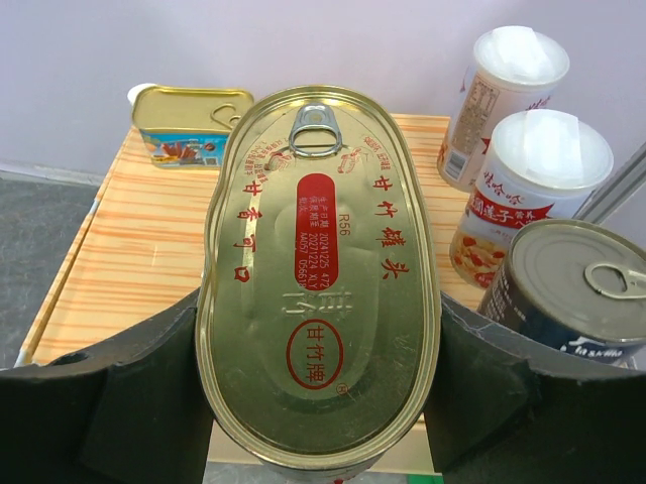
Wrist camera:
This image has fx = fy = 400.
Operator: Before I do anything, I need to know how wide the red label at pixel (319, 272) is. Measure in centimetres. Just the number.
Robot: 1.2
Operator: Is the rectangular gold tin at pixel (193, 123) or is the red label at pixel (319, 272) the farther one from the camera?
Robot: rectangular gold tin
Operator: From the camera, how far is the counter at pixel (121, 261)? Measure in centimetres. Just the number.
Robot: 30.3
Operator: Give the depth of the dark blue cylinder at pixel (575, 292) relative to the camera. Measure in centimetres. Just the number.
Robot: 18.1
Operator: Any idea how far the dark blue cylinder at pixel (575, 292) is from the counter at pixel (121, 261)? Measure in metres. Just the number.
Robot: 0.300
